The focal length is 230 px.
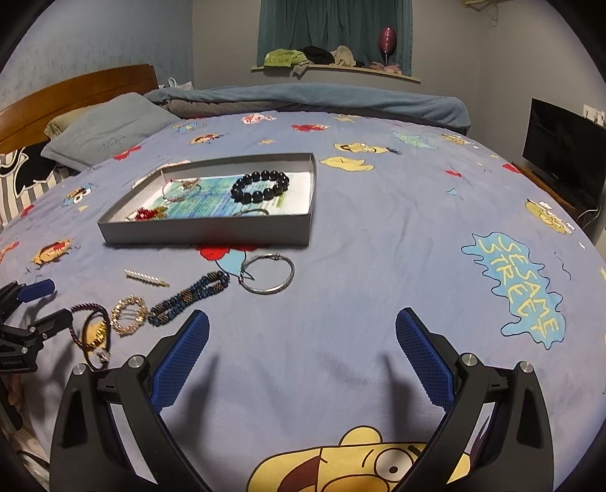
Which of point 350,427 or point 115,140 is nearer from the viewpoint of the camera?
point 350,427

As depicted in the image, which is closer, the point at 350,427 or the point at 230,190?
the point at 350,427

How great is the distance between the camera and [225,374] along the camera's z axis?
0.12 meters

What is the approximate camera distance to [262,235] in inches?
8.78

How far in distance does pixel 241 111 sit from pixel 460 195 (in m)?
1.07

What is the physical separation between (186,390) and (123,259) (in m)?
0.19

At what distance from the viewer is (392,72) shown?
65.10 inches

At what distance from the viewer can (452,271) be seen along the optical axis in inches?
7.29

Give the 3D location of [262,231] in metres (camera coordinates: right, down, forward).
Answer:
(-0.035, -0.015, 0.220)

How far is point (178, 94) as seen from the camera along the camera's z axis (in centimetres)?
100.7

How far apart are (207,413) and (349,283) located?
142 millimetres

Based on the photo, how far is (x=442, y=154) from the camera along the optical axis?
49.7cm

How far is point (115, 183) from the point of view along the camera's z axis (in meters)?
0.42

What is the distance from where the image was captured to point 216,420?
0.10 metres

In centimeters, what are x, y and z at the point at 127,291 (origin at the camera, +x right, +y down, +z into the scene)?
(-17.0, 4.3, 18.2)

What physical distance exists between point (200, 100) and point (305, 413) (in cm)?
138.7

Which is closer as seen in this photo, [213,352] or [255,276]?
[213,352]
